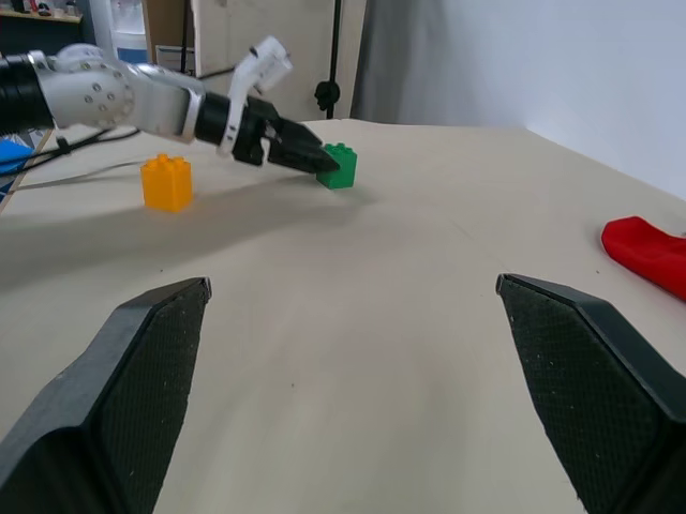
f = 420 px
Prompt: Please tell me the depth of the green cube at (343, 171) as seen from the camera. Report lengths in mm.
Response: 450 millimeters

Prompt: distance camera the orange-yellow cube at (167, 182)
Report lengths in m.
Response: 0.355 meters

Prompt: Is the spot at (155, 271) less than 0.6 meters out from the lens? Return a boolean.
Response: True

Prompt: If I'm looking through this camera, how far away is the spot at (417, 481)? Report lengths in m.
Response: 0.186 meters

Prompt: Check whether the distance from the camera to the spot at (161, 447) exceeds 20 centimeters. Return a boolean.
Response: False

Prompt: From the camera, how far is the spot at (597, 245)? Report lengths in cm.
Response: 42.2 centimeters

